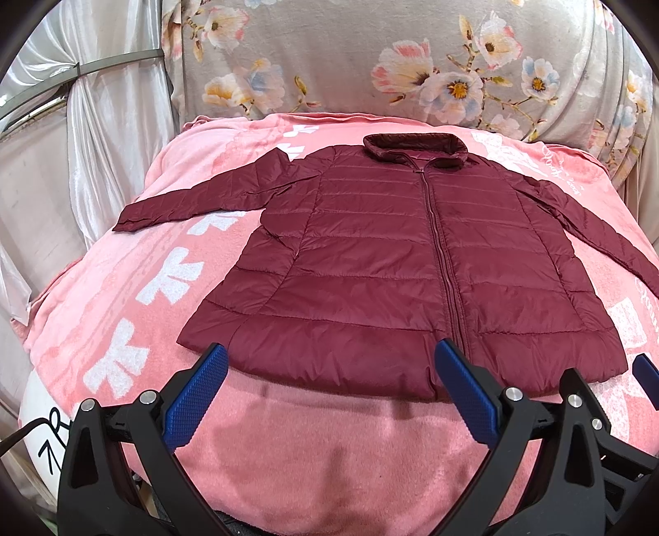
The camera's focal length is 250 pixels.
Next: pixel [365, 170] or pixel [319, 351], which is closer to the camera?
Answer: pixel [319, 351]
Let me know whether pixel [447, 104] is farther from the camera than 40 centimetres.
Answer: yes
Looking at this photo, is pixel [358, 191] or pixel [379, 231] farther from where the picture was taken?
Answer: pixel [358, 191]
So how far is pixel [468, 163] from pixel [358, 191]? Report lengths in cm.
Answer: 28
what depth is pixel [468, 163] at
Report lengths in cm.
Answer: 45
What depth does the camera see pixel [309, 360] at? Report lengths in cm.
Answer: 19
